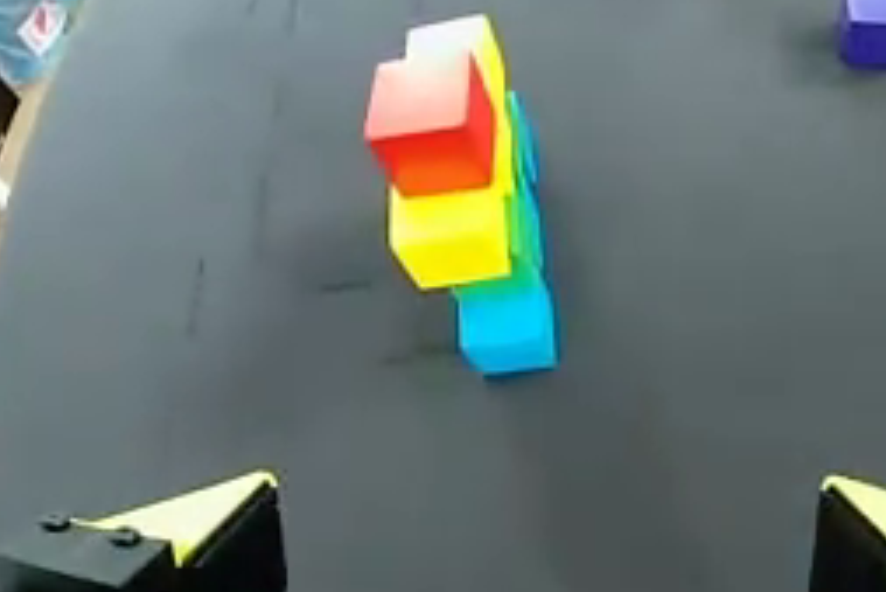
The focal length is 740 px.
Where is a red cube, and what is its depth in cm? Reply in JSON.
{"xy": [428, 124], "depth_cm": 20.0}
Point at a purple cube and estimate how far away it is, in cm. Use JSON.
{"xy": [873, 8], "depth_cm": 30.6}
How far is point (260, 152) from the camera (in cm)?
37.0
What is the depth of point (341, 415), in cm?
28.8
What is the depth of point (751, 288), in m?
0.28
